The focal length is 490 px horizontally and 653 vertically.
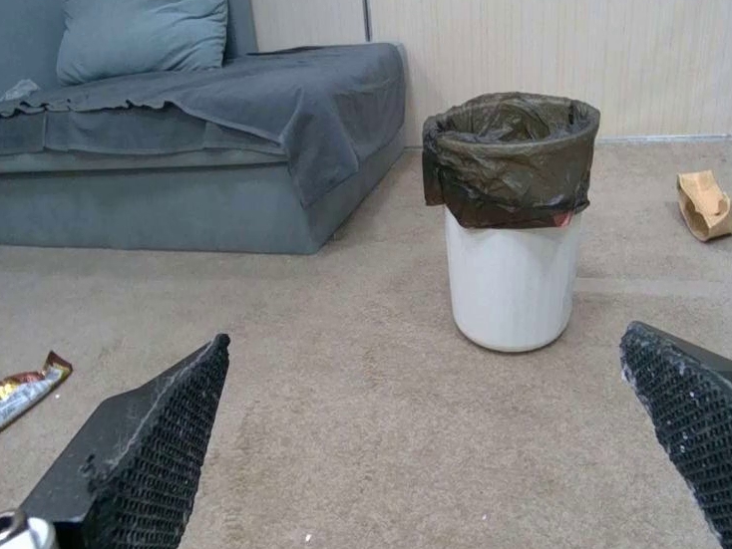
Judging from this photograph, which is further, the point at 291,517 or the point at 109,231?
the point at 109,231

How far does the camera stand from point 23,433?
2.211 feet

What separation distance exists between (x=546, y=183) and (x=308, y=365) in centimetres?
41.5

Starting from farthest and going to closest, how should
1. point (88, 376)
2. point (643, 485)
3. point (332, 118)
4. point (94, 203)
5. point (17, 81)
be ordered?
point (17, 81)
point (94, 203)
point (332, 118)
point (88, 376)
point (643, 485)

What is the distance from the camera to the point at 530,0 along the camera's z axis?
1.48 metres

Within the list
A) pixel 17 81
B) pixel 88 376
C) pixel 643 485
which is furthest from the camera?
pixel 17 81

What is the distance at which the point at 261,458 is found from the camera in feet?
2.07

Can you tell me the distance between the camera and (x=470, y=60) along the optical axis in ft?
5.23

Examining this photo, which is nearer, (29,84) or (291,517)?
(291,517)

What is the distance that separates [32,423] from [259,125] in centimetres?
58.3

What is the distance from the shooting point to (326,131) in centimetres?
104.3

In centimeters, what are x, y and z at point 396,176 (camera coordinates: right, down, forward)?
(9.2, -21.9, 148.7)

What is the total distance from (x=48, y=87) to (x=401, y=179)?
1.25 metres

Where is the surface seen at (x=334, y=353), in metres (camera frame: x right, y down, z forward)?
(-0.052, 0.099, 0.809)

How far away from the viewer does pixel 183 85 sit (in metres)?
1.21

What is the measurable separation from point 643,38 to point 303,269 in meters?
1.14

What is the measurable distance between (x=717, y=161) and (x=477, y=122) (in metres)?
0.87

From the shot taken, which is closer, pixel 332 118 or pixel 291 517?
pixel 291 517

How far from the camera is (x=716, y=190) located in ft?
3.28

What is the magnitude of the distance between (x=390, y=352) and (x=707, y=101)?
1.25 meters

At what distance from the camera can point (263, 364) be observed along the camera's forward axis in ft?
2.61

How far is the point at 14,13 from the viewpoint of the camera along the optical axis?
1.63 m

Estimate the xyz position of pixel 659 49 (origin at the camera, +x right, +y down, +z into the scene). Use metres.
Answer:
(0.861, -0.496, 1.408)
